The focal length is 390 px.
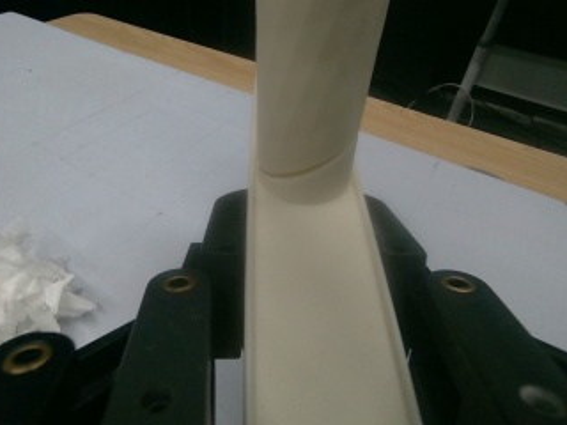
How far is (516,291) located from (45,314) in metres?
0.223

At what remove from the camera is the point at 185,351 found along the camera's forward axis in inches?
2.17

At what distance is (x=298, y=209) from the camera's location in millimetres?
92

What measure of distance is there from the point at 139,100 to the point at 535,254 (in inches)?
11.67

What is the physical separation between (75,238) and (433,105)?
1.597 metres

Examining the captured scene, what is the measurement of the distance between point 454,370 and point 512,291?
163 mm

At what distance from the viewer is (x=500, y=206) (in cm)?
24.2

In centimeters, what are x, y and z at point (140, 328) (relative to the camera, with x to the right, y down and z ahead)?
(-2.2, 1.8, 5.9)

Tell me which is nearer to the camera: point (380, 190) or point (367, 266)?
point (367, 266)

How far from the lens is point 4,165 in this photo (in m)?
0.239

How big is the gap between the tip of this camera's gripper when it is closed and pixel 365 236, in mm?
30

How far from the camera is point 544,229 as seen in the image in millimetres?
230

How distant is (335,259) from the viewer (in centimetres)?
8.1

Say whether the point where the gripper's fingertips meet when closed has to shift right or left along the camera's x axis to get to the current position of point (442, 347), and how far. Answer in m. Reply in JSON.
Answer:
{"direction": "right", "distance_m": 0.022}

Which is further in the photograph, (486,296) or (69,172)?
(69,172)

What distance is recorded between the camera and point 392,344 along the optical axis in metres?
0.068

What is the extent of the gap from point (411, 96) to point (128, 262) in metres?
1.624

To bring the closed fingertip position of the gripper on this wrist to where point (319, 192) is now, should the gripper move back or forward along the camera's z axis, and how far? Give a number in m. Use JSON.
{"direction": "back", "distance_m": 0.019}

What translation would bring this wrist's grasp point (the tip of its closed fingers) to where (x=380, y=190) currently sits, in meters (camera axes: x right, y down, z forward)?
(0.057, -0.020, 0.133)

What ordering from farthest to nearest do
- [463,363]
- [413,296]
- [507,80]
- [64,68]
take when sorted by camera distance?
[507,80] → [64,68] → [413,296] → [463,363]

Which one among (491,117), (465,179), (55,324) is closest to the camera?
(55,324)

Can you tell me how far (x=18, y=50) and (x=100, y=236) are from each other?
11.48 inches

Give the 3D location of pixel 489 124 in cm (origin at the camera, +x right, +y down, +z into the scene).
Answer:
(79.4, -33.9, 151.7)

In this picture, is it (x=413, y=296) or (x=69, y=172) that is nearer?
(x=413, y=296)

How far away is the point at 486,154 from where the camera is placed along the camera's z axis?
0.315 metres

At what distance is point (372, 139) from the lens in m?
0.289

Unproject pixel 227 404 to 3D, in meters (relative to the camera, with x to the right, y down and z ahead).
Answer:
(-0.020, 0.069, 0.138)
